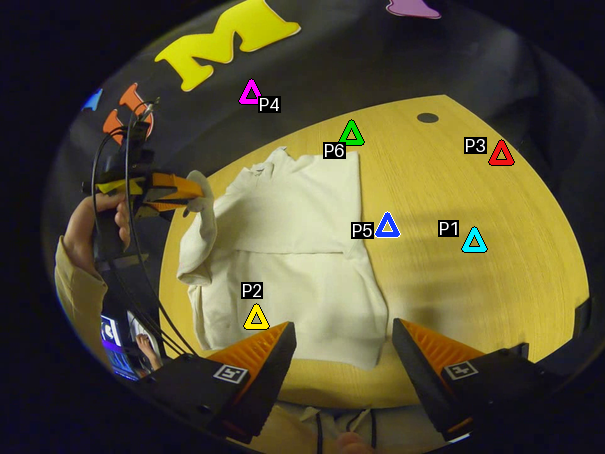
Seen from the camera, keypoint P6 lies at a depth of 471 millimeters.
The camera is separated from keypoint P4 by 434 millimeters.
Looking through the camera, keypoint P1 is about 215 millimeters away.
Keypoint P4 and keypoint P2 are 622 millimeters apart.
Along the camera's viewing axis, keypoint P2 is 333 millimeters out.
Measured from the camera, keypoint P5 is 304 millimeters away.
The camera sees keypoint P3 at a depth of 231 millimeters.
